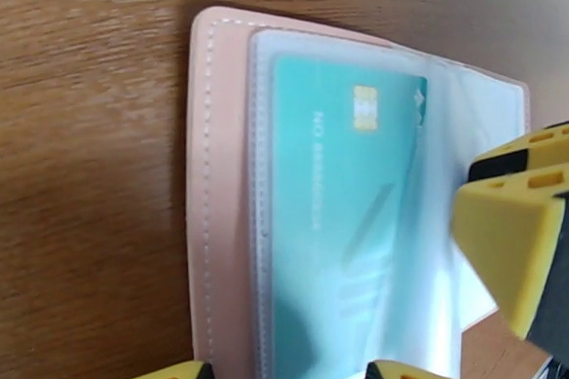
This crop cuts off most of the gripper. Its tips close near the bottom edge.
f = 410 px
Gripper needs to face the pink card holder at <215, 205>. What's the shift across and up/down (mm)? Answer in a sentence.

Shift it 19mm to the left and 38mm up.

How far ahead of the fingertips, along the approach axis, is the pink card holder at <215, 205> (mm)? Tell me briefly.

Roughly 16mm.

